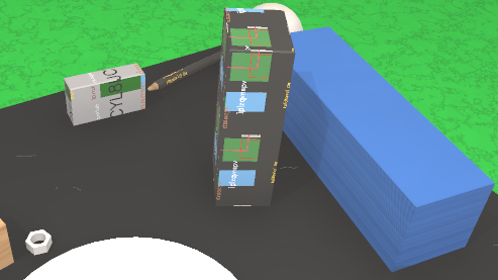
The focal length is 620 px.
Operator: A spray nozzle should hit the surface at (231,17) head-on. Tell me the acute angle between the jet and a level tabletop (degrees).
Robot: 88 degrees
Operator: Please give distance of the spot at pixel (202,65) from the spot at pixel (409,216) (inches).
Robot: 9.7 in
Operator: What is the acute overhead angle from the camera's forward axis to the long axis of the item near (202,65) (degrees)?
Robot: 39 degrees
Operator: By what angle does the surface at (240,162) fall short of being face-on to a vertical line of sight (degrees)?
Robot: 90 degrees
